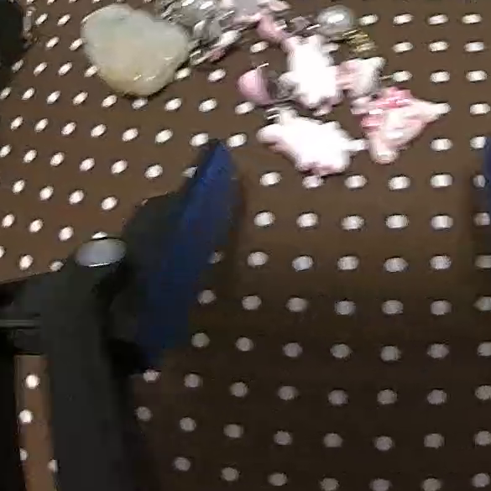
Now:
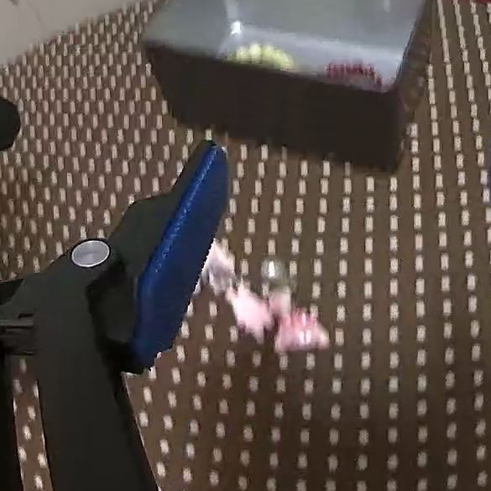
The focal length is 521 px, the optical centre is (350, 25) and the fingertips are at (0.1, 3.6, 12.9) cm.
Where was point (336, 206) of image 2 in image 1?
out of view
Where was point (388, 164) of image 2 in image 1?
out of view
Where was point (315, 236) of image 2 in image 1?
out of view
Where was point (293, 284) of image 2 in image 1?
[369, 38]
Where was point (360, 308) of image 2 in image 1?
[461, 67]
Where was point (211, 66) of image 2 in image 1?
out of view
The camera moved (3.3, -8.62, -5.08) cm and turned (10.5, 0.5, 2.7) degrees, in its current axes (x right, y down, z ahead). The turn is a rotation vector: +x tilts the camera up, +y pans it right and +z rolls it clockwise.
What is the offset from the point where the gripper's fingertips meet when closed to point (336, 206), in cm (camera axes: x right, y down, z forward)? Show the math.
In image 1: out of view, so can't triangulate
Depth ~ 25.6 cm
Right of the camera ~ -0.8 cm
Down from the camera ~ 9.3 cm
Offset = (right, down, depth) - fingertips = (-0.8, 9.3, 25.6) - (0.1, 3.6, 12.9) = (-0.9, 5.7, 12.7) cm
Between the fingers? no
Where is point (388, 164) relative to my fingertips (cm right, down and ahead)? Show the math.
In image 1: out of view, so can't triangulate
Depth ~ 26.5 cm
Right of the camera ~ 2.0 cm
Down from the camera ~ 7.3 cm
Offset = (right, down, depth) - fingertips = (2.0, 7.3, 26.5) - (0.1, 3.6, 12.9) = (1.9, 3.7, 13.6) cm
Between the fingers? no
